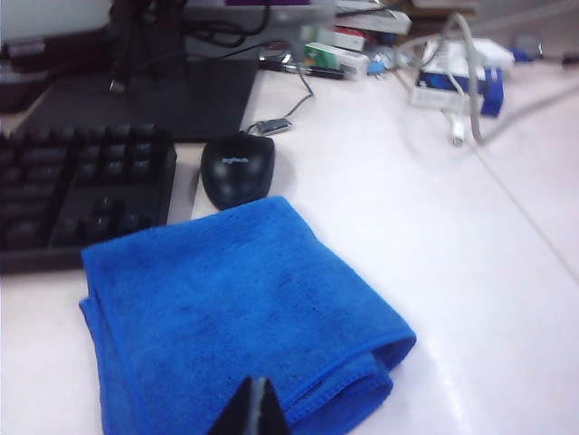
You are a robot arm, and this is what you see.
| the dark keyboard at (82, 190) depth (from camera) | 29.7 centimetres |
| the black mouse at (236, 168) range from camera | 31.6 centimetres |
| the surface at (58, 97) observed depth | 46.4 centimetres |
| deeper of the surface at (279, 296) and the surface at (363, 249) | the surface at (363, 249) |
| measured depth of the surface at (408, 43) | 59.3 centimetres |
